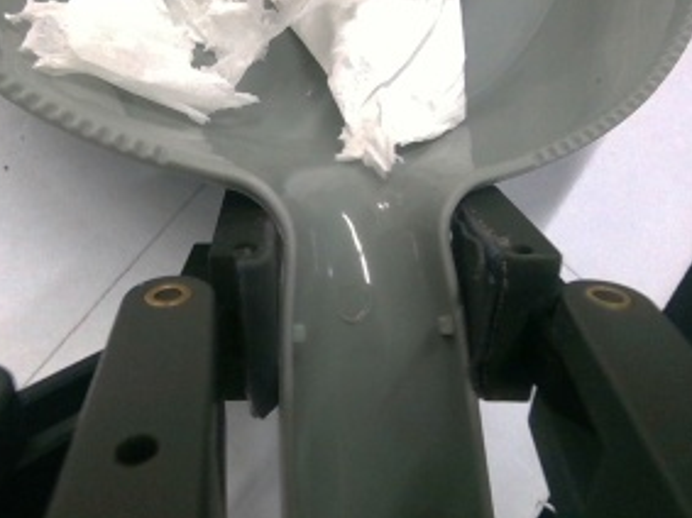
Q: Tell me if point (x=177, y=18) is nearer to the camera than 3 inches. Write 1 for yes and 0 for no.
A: 0
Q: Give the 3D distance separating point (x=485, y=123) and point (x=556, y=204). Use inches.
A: approx 1.3 inches
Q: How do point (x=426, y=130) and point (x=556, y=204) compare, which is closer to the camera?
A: Point (x=426, y=130) is nearer the lens.
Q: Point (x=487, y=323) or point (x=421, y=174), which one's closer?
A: It looks like point (x=487, y=323) is nearer.
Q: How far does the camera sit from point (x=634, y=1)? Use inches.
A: That's 4.6 inches.
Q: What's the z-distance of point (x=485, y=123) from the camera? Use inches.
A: I'd estimate 4.5 inches.
